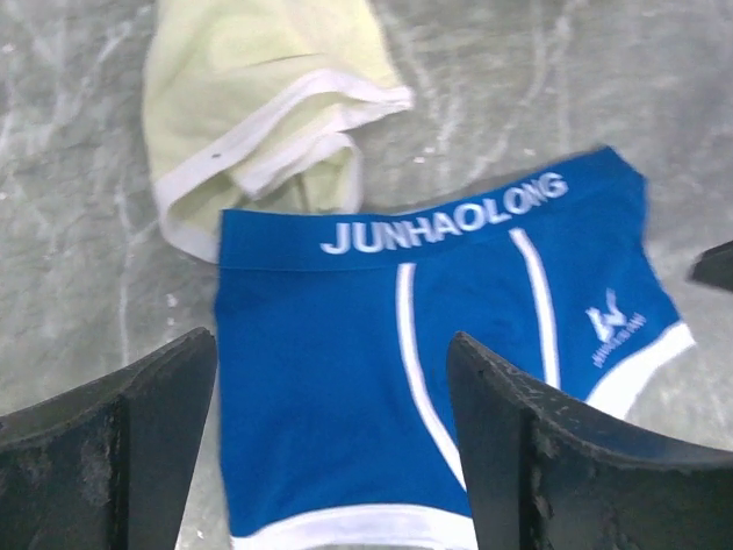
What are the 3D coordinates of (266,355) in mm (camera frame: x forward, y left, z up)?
(262, 53, -42)

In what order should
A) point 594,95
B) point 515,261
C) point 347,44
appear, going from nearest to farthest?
point 347,44, point 515,261, point 594,95

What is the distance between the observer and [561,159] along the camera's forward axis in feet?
1.236

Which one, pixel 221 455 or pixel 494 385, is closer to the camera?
pixel 494 385

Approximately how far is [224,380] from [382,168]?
157 mm

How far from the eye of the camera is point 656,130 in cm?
42.6

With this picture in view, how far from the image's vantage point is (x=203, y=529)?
25.4 centimetres

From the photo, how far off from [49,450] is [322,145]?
21.4cm

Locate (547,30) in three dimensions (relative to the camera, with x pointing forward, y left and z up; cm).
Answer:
(38.1, -13.6, 18.3)

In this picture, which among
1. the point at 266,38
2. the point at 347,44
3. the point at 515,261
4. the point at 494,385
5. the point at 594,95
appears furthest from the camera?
the point at 594,95

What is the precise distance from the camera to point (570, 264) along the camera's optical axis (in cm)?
35.6

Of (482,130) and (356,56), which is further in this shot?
(482,130)

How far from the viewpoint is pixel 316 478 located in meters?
0.271

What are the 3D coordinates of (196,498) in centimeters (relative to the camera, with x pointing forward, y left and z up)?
(25.3, 8.7, -11.5)

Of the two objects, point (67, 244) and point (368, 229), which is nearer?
point (67, 244)

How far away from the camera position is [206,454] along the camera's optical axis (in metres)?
0.257

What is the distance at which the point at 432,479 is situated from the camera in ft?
0.990

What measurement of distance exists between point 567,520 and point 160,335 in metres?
0.226

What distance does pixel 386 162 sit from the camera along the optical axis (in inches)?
12.36

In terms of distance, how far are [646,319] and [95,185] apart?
0.383 metres

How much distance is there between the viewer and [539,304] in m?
0.339

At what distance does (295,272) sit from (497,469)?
7.15 inches

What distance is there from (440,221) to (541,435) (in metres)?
0.245
